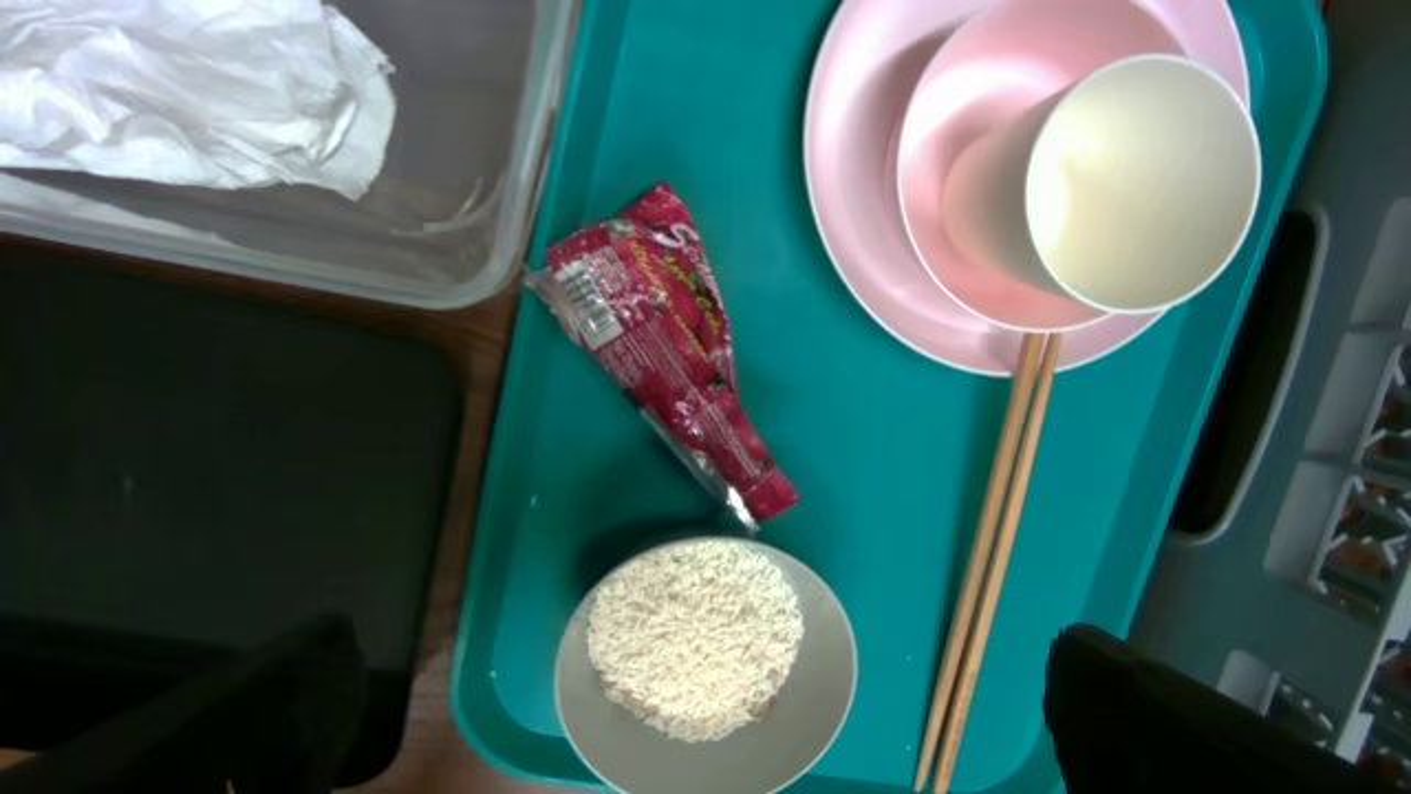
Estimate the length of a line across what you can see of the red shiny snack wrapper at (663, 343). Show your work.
Actual size ≈ 12.9 cm
Endpoints: (596, 226), (763, 519)
Size in the image = √((763 − 596)² + (519 − 226)²) = 337 px
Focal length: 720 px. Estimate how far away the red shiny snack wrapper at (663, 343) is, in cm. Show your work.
Distance = focal length × actual size ÷ size in the image = 720 × 12.9 ÷ 337 = 27.6 cm
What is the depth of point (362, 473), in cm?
29.7
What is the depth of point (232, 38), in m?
0.24
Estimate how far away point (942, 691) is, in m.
0.34
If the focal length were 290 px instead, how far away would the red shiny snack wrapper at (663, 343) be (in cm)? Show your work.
Distance = focal length × actual size ÷ size in the image = 290 × 12.9 ÷ 337 = 11.1 cm
